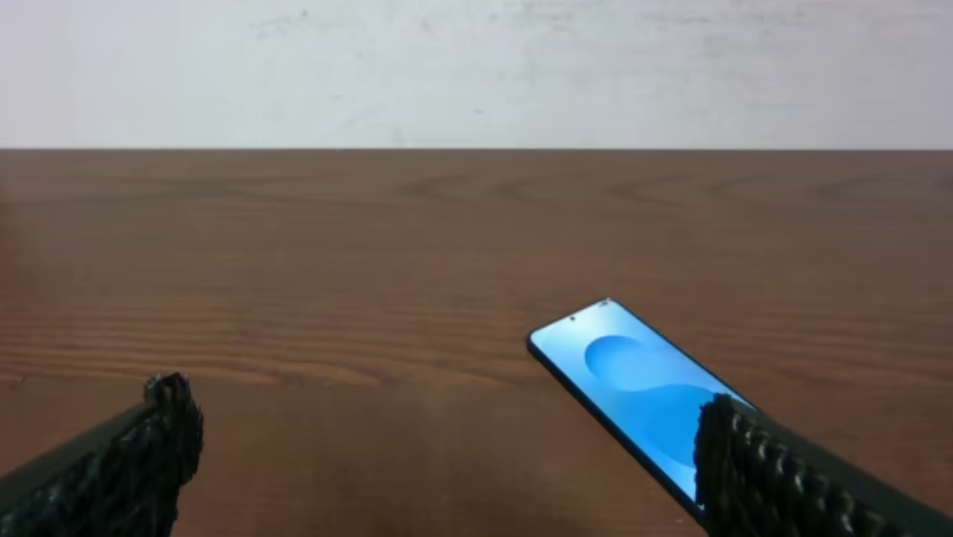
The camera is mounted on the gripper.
Question: How much approach distance remains between the fingertips and the phone at column 641, row 385?
Answer: Approx. 167 millimeters.

Question: Left/right offset of the phone at column 641, row 385 with respect to the end effector?
Answer: For the phone at column 641, row 385: 109 millimeters right.

